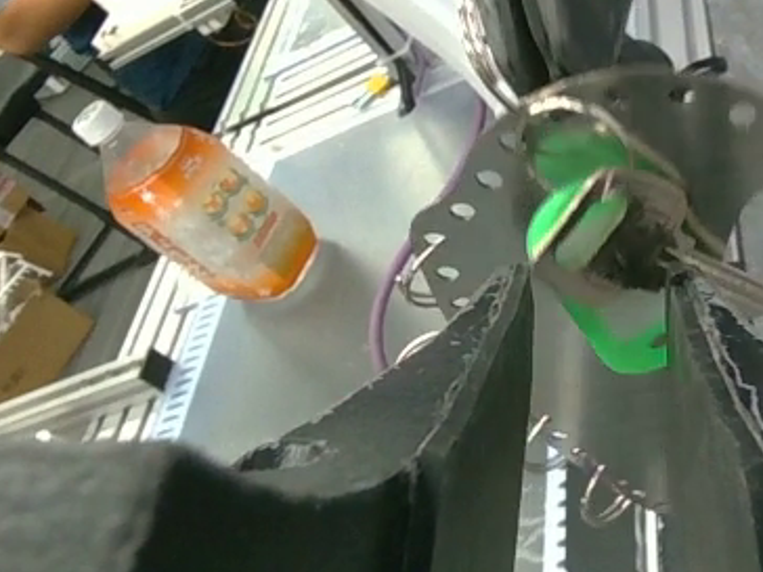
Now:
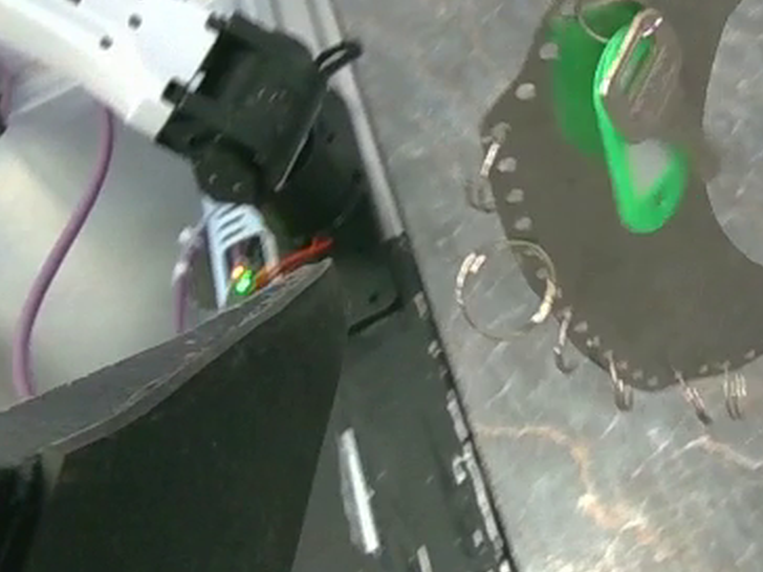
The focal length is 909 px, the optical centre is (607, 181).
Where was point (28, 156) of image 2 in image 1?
[427, 131]
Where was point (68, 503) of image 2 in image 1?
on the gripper
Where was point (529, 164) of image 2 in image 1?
moved
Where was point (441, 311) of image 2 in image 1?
hidden
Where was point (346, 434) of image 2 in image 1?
[648, 456]
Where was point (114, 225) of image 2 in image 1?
hidden
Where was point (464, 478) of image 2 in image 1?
hidden
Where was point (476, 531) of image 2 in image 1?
out of view
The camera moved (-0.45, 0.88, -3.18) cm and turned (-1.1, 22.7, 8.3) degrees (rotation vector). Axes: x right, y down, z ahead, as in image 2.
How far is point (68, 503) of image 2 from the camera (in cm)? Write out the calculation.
Match in image 1: it moves with the camera, so can't triangulate
Depth by eye ≈ 7.4 cm
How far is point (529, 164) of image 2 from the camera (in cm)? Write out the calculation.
Match in image 1: it moved, so can't triangulate
Depth by eye ≈ 17.9 cm
